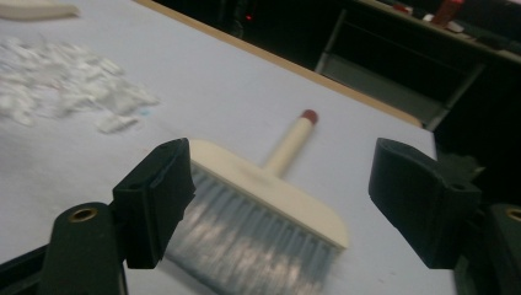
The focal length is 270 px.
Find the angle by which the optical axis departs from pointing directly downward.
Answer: roughly 52°
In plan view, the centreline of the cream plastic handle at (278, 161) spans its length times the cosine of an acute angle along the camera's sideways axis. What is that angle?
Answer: roughly 64°
